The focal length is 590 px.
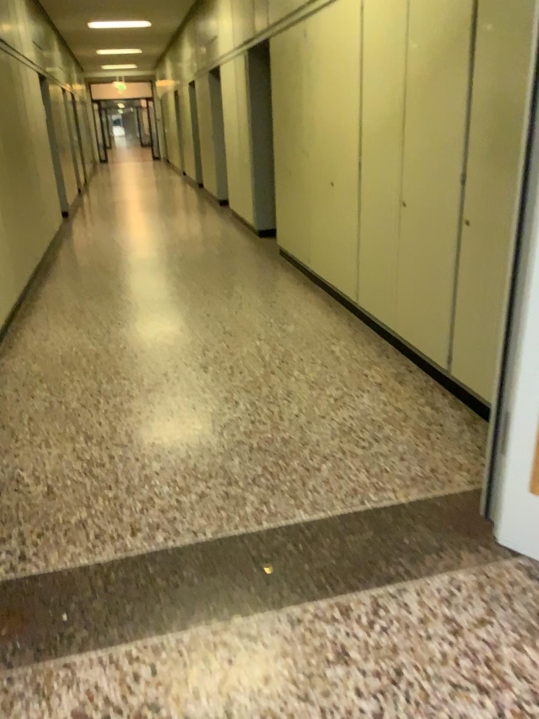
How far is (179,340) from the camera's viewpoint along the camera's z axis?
434 cm

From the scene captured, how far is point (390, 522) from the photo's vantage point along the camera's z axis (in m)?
2.30

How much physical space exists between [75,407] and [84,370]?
1.79 ft

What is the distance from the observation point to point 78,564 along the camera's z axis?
85.4 inches

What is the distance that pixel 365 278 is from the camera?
4219mm

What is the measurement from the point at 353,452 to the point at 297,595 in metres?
0.94

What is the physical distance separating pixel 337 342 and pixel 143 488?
77.4 inches

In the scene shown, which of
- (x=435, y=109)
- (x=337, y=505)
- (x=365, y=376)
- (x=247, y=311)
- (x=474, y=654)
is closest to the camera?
(x=474, y=654)

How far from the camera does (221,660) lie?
1.75m

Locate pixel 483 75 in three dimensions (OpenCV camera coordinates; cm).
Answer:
(93, -120, 258)

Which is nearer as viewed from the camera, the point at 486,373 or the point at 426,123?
the point at 486,373

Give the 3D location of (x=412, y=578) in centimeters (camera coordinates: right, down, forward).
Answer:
(49, 77, 201)

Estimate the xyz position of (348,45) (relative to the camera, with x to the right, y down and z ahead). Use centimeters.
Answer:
(53, -204, 394)

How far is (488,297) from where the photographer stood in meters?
2.73

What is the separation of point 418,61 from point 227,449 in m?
2.23

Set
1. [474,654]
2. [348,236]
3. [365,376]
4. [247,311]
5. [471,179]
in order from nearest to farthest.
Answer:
1. [474,654]
2. [471,179]
3. [365,376]
4. [348,236]
5. [247,311]

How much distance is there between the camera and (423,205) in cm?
322

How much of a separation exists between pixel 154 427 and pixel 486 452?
1652mm

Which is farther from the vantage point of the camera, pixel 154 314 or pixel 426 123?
pixel 154 314

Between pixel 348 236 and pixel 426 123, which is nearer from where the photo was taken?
pixel 426 123

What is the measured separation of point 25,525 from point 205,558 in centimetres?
79

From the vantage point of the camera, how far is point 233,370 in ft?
12.4

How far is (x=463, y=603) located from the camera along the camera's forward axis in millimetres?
1900
